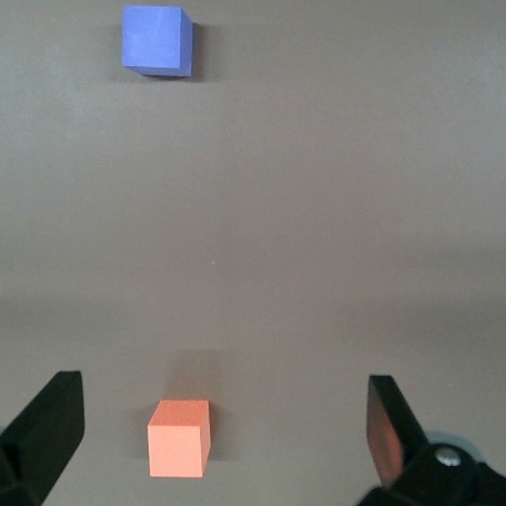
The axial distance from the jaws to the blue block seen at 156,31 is 346 millimetres.
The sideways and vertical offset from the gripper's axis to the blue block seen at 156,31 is 91 millimetres to the left and 198 millimetres up.
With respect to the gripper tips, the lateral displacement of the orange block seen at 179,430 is 79 millimetres to the left.
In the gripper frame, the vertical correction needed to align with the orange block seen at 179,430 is 234 millimetres down.
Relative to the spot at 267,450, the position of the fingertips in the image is higher.
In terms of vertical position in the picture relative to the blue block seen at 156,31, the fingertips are further down.
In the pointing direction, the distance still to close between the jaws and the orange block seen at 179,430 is 355 millimetres.
